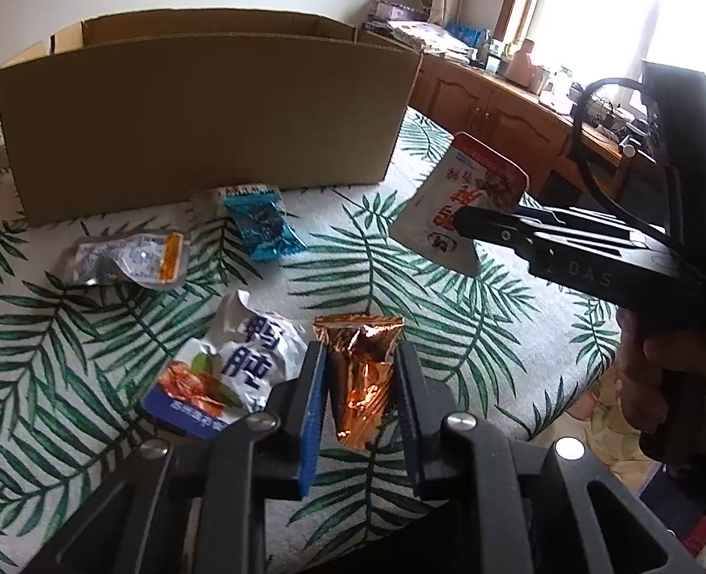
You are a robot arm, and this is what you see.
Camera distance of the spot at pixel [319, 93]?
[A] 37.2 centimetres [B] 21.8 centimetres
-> B
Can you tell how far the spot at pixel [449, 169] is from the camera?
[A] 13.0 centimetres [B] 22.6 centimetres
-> B
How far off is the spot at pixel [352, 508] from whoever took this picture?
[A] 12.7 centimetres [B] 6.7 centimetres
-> A
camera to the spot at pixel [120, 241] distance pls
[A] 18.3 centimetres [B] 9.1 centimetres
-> A
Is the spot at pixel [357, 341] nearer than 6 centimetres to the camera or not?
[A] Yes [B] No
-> B
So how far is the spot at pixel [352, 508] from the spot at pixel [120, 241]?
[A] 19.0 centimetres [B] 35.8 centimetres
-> A
